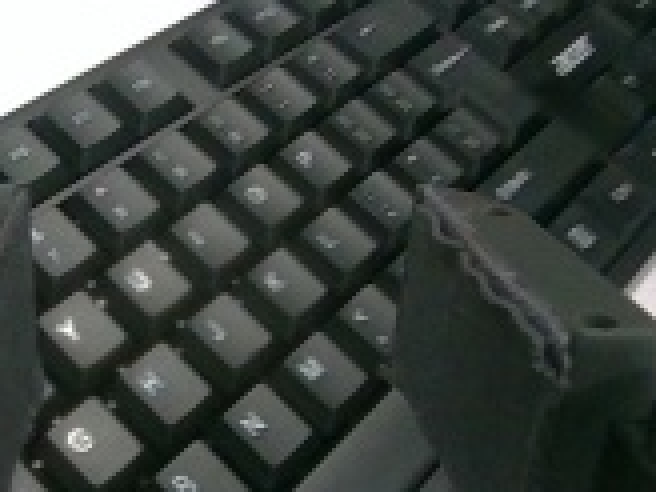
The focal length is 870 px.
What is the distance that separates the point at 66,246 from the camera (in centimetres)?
17.1

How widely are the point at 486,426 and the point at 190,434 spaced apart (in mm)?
81

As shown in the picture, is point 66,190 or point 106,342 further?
point 66,190

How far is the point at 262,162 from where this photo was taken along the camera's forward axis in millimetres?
211

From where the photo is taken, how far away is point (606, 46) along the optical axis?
0.29 meters

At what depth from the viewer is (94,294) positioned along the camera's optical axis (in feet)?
0.56

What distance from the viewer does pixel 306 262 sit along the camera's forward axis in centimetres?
19.5

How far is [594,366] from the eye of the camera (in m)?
0.09

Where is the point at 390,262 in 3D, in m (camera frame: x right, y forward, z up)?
(0.013, 0.207, -0.004)

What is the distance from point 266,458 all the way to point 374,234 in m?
0.07

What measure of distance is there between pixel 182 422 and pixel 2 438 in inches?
2.86

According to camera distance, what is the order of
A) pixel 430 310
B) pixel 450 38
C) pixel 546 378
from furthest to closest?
pixel 450 38
pixel 430 310
pixel 546 378

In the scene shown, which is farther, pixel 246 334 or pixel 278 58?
pixel 278 58

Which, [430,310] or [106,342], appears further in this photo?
[106,342]

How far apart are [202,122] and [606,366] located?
0.14 meters

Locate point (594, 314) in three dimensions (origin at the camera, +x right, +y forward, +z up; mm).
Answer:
(25, 89, -7)

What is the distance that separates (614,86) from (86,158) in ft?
0.53

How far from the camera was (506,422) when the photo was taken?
0.307ft

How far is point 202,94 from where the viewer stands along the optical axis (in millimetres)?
215

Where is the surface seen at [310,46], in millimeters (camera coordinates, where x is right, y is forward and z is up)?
(-6, 235, 52)

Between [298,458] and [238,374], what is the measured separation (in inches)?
0.79

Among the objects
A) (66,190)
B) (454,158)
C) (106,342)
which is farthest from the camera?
(454,158)

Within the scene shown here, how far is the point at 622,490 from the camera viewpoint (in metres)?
0.09
